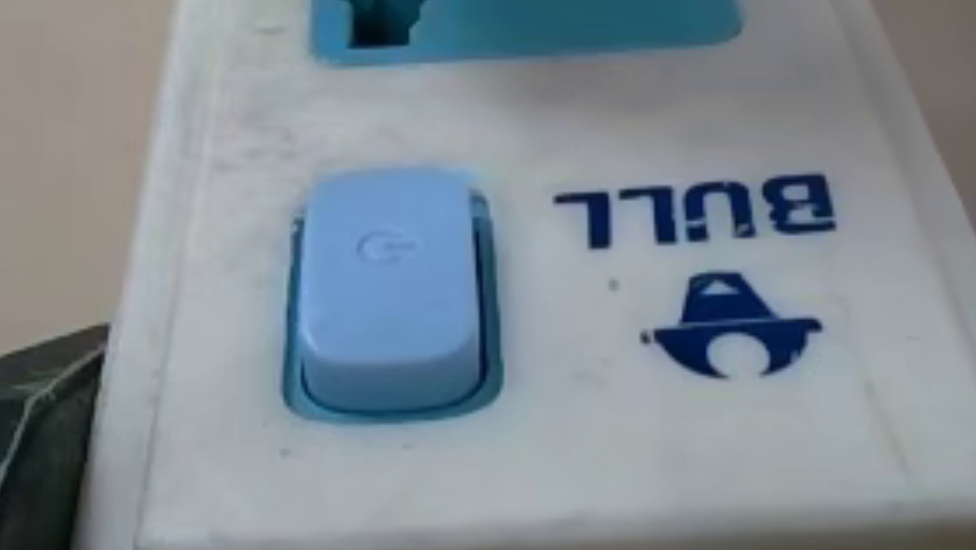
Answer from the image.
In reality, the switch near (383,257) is 1.1 centimetres wide.
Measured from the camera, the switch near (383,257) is 8.4 centimetres away.
